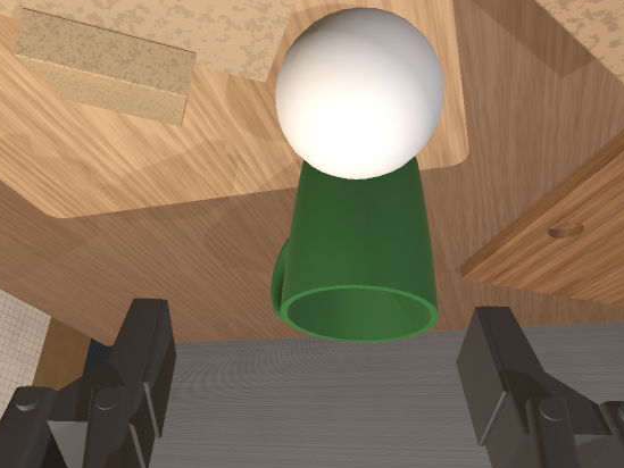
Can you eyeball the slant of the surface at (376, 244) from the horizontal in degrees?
88
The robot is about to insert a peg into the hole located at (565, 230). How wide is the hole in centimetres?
2.0
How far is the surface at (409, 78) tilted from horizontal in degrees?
63
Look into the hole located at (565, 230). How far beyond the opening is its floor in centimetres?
0.6
